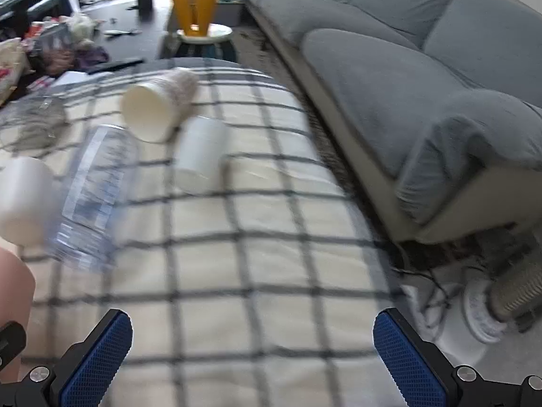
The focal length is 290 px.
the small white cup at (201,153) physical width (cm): 4.6
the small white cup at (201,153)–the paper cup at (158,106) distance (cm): 8.4
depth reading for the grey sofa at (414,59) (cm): 80.9
